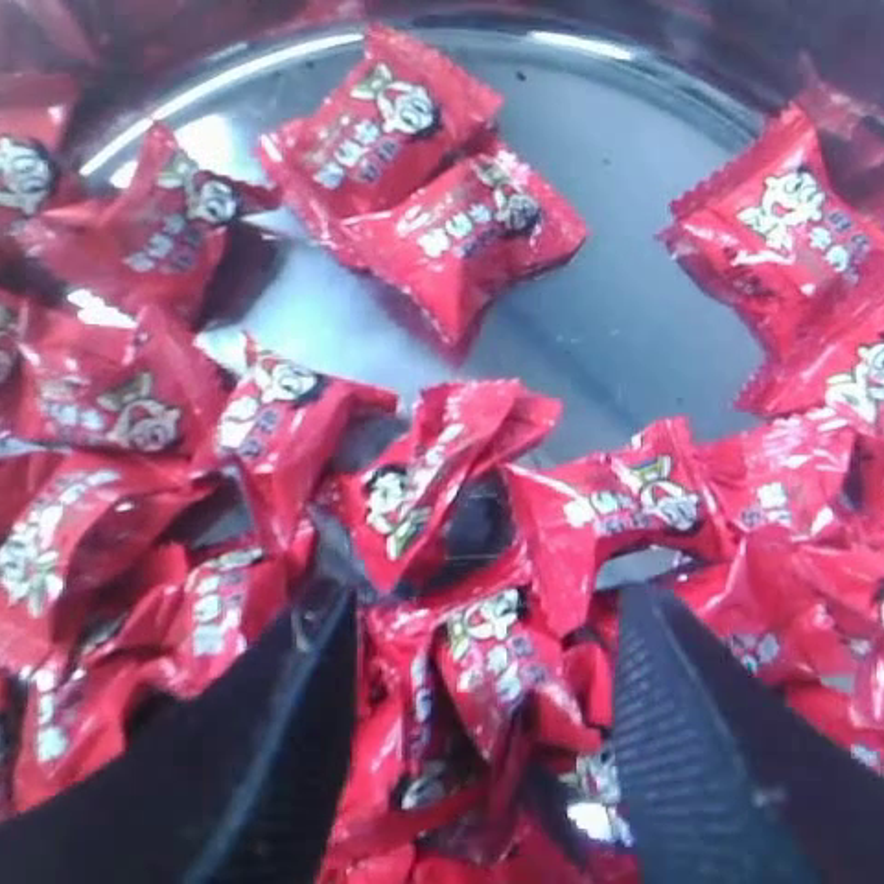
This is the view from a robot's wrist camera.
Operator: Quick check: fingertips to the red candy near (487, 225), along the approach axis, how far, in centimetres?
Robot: 5.9
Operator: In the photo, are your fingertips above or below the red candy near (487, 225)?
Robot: below
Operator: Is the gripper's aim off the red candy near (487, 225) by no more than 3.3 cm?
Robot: no
